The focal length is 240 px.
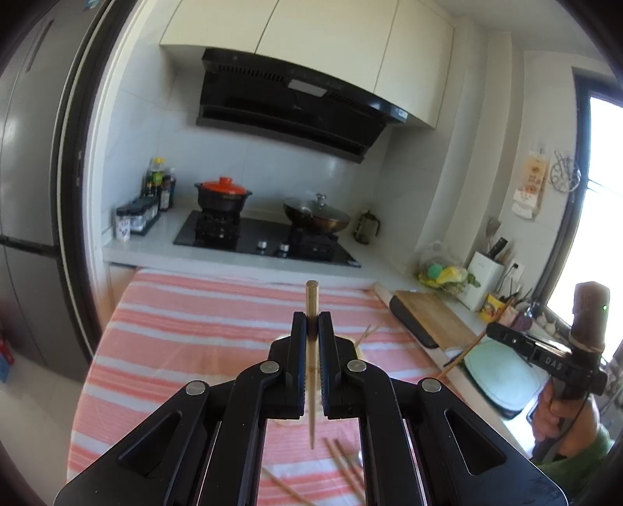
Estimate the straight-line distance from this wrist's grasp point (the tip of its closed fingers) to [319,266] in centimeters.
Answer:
77.9

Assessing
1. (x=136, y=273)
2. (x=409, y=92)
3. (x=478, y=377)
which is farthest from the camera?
(x=409, y=92)

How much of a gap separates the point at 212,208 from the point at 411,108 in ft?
3.16

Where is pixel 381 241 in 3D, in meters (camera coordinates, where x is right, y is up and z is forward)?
(0.395, 0.091, 1.292)

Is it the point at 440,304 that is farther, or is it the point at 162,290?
the point at 440,304

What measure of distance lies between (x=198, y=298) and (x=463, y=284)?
1.07 m

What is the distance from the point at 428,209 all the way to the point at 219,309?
0.94 metres

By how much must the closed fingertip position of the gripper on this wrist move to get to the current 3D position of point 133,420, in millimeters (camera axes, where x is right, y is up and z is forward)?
(-294, -237, 118)

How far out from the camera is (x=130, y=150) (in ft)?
2.09

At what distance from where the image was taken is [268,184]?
4.004ft

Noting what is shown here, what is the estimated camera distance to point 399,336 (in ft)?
2.31

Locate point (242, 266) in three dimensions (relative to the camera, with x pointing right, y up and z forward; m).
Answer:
(-0.214, -0.028, 0.747)

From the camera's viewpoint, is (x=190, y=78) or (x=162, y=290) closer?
(x=162, y=290)

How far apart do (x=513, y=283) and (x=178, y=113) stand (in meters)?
1.78

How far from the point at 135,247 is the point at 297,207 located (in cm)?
63.9

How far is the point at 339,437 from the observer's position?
355 millimetres

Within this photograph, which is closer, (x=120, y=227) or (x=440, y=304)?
(x=120, y=227)

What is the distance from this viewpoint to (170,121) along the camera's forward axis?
908 mm

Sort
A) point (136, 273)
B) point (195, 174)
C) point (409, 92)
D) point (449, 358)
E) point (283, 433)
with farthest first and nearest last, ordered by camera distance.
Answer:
point (195, 174)
point (409, 92)
point (136, 273)
point (449, 358)
point (283, 433)

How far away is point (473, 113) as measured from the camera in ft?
2.67

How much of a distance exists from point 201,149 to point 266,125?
0.35 metres

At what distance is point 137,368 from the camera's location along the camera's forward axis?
0.35 meters

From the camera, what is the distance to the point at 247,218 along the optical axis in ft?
4.01

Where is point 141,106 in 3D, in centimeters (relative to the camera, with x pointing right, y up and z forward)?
(-62.3, 56.3, 59.3)

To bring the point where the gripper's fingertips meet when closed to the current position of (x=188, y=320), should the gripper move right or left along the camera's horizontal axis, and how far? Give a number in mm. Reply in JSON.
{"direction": "left", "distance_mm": 295}

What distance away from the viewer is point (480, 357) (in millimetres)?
553

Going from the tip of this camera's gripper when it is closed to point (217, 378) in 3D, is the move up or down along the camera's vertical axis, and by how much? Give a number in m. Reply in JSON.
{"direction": "down", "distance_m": 0.202}
